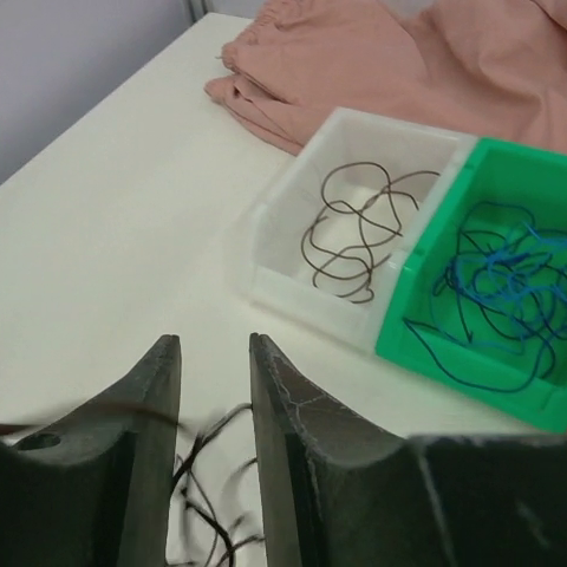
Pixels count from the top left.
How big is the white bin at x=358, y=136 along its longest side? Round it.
7 inches
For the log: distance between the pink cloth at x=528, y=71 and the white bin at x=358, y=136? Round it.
8 inches
